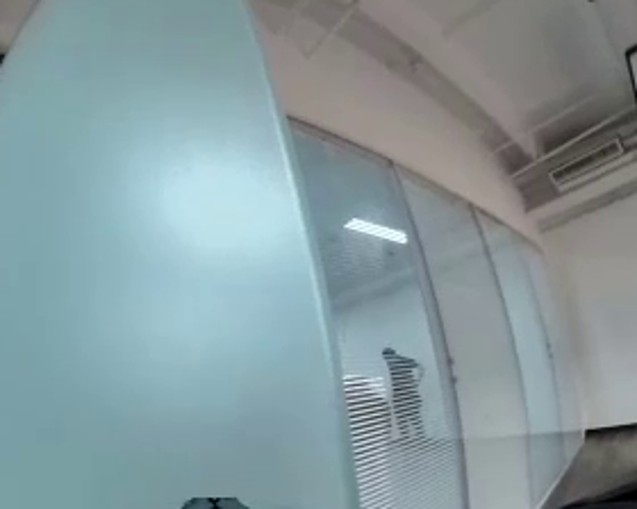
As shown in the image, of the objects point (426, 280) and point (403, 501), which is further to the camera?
point (426, 280)

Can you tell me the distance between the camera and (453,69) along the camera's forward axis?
109.33 inches

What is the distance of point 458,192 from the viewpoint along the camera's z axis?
268.3 centimetres

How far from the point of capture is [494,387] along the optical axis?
199.6cm

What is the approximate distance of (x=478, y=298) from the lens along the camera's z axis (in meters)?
2.227

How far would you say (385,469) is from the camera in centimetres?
117.7

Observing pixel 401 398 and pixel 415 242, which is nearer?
pixel 401 398

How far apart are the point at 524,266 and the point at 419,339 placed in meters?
2.319

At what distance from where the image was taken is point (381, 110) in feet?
7.689

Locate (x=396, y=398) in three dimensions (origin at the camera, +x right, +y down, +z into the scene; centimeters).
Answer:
(34.2, 56.9, 136.0)

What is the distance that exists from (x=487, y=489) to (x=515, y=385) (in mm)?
815

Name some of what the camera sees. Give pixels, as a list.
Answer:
- pane [135, 278]

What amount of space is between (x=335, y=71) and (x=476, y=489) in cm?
248.7

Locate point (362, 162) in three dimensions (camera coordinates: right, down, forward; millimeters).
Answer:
(237, -478, 1880)

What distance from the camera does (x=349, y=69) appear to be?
2325 millimetres

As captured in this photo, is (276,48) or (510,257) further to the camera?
(510,257)

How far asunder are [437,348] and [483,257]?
1.142 metres

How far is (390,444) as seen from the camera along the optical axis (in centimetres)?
123.9
